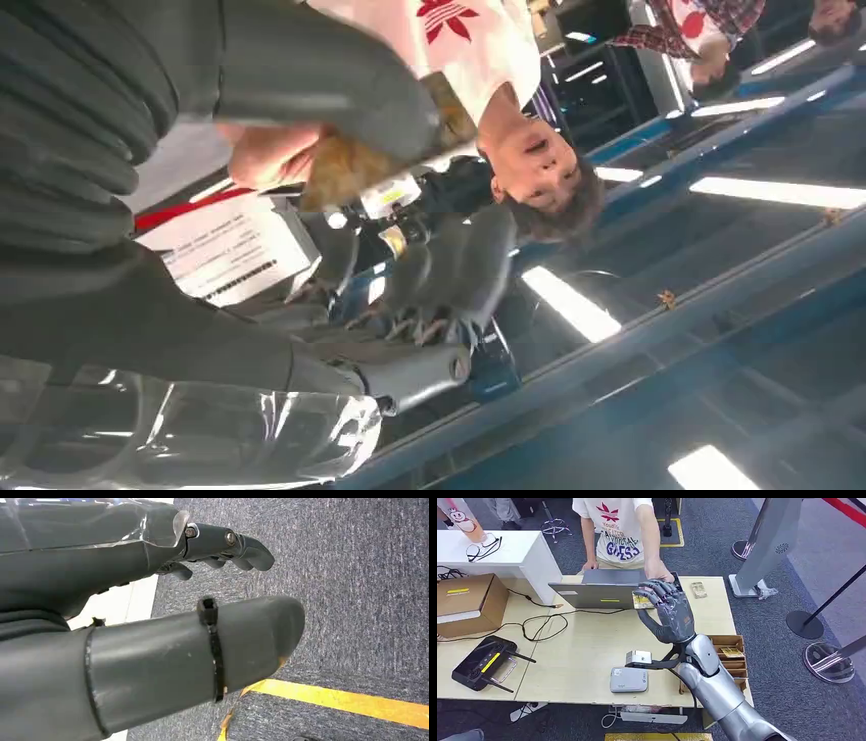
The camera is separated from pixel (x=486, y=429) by 205 centimetres.
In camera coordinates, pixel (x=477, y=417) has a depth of 203 centimetres.
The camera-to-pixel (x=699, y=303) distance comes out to 211 centimetres.
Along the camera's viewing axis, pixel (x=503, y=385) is 194 centimetres out.
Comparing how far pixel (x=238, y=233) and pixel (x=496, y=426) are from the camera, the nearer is pixel (x=496, y=426).
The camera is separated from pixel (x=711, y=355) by 194 centimetres.
